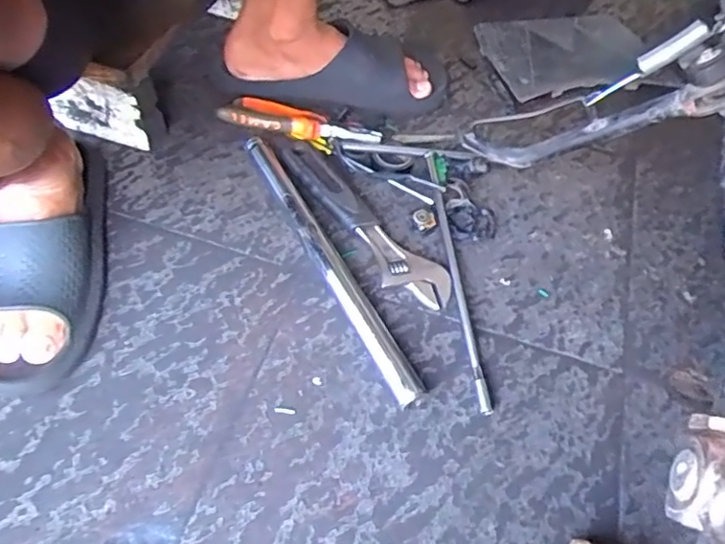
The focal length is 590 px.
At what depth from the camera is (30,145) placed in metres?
0.31

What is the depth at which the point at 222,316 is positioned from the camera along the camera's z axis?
0.52 metres

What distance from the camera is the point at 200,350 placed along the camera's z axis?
0.50 metres

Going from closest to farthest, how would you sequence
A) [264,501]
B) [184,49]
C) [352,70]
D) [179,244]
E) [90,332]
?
[264,501] < [90,332] < [179,244] < [352,70] < [184,49]

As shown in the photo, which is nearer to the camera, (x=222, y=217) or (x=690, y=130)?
(x=222, y=217)

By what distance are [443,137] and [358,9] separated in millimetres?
276

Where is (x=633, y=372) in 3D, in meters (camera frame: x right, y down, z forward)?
(0.237, 0.088, 0.529)

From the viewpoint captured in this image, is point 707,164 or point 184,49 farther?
point 184,49

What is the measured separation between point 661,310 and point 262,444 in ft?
1.28

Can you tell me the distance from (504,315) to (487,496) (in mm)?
168

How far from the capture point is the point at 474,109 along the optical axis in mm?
730

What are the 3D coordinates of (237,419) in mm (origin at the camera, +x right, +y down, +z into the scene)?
(-100, 119, 468)

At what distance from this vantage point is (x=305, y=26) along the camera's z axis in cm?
64.0

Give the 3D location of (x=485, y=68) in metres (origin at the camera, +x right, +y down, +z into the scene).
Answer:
(0.157, -0.263, 0.770)

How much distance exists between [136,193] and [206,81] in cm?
18.6

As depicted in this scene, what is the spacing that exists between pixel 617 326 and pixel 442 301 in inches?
6.46

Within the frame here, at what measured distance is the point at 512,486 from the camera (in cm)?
46.0

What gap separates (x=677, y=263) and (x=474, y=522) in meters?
0.35

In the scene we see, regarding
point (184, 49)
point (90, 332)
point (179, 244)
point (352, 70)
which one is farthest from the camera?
point (184, 49)

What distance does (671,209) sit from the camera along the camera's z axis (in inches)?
25.77

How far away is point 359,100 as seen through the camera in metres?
0.69

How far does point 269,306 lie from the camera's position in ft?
1.75

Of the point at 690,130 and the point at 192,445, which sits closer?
the point at 192,445
